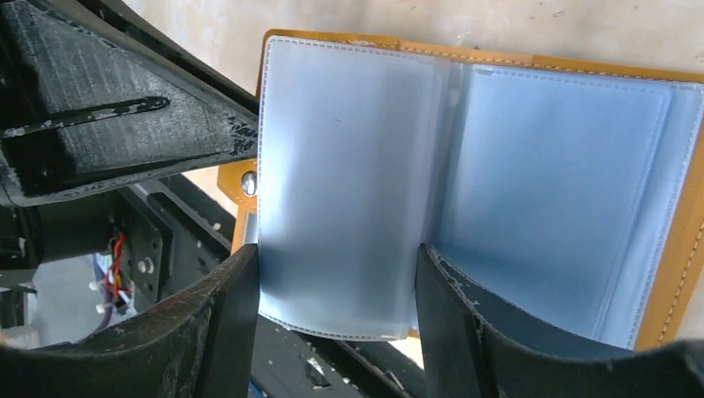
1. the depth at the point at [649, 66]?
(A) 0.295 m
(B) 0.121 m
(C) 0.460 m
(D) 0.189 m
B
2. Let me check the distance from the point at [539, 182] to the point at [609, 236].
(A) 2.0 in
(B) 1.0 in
B
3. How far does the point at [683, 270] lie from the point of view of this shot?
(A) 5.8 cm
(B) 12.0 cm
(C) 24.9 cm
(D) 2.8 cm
B
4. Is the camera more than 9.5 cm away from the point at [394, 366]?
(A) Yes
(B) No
A
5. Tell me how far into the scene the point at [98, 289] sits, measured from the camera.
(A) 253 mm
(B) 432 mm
B
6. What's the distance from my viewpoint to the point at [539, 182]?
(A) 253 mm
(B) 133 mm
B
